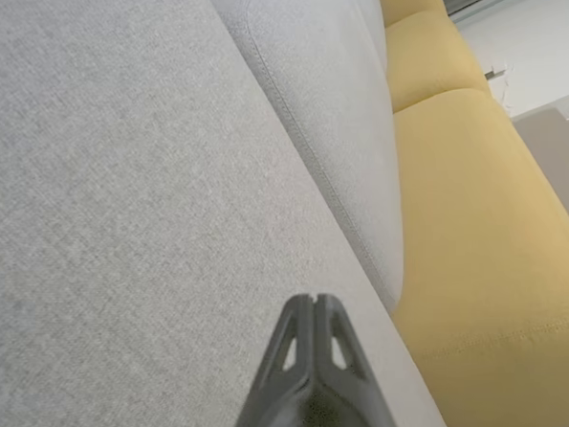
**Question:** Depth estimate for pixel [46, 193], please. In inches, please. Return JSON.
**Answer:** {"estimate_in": 6.9}

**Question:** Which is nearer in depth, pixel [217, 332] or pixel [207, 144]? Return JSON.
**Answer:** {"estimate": "pixel [217, 332]"}

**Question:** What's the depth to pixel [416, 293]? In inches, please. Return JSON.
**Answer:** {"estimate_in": 34.5}

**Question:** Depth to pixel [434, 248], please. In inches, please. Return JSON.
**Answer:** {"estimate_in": 37.8}

